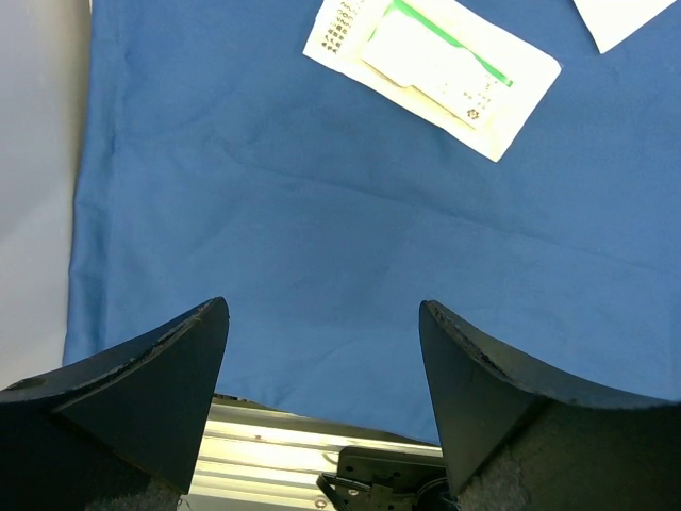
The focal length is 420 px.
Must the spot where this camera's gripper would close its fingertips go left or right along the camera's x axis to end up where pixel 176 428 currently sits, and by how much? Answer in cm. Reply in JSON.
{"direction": "left", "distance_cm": 3.5}

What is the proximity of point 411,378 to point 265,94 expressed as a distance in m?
0.221

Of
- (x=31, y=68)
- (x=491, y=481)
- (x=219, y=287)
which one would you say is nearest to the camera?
(x=491, y=481)

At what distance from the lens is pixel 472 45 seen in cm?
22.4

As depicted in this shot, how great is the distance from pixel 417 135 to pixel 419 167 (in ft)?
0.062

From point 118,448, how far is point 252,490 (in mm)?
346

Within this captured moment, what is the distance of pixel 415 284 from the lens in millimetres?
285

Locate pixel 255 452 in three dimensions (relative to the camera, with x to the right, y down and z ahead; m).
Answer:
(-0.071, 0.166, 0.360)

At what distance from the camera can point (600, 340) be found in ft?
0.959

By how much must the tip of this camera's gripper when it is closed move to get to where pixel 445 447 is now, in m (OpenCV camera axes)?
(0.034, 0.034, -0.035)

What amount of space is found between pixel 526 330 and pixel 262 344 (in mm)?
190

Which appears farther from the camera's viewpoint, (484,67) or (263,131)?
(263,131)

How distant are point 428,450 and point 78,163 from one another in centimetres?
33.5

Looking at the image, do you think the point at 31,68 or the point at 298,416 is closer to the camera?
the point at 31,68

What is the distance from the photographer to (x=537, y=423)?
2.43 inches

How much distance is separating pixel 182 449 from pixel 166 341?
0.099ft

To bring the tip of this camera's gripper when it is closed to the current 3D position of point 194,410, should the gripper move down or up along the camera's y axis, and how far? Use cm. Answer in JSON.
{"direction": "down", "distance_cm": 2.5}

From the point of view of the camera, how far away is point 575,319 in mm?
288

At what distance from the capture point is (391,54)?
0.752 ft

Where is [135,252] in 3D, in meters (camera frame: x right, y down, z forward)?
(-0.138, -0.005, 0.284)

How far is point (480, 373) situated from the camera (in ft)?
0.283

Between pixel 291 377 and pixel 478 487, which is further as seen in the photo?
pixel 291 377

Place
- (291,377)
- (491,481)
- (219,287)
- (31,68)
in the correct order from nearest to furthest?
1. (491,481)
2. (31,68)
3. (219,287)
4. (291,377)

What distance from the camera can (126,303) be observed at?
0.949ft

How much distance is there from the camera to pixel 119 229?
0.277 m

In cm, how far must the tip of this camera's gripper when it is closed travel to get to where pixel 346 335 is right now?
15.8

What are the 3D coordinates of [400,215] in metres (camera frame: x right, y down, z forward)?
(0.040, -0.029, 0.267)
